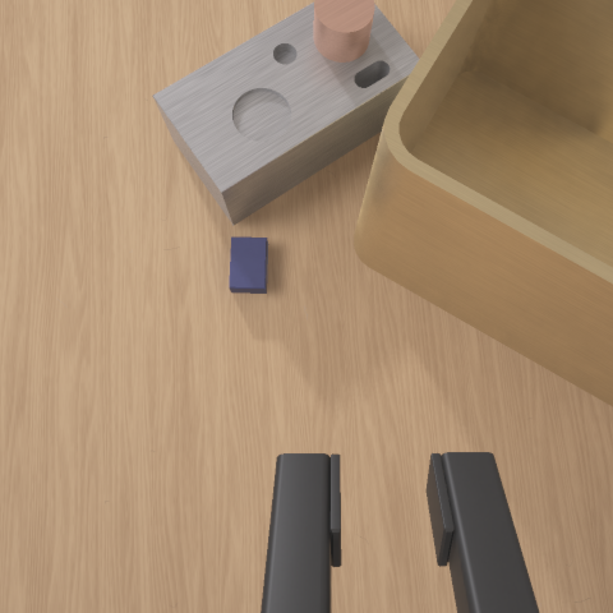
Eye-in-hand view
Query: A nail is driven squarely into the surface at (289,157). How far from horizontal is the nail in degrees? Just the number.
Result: 1
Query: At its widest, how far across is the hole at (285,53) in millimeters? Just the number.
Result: 18
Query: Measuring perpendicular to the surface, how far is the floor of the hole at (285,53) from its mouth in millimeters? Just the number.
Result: 9
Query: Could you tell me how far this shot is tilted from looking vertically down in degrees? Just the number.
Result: 12
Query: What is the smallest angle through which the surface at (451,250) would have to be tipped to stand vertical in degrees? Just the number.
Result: 0
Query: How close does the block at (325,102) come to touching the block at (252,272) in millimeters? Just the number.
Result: 15
